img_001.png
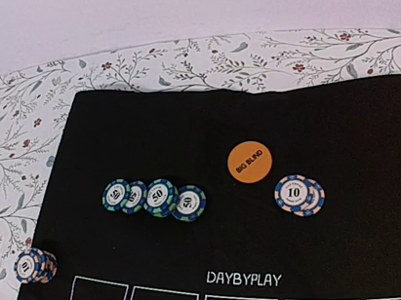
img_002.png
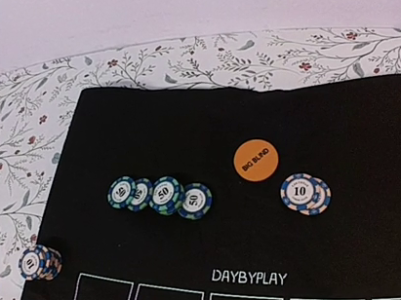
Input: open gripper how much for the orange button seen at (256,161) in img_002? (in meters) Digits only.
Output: 0.049
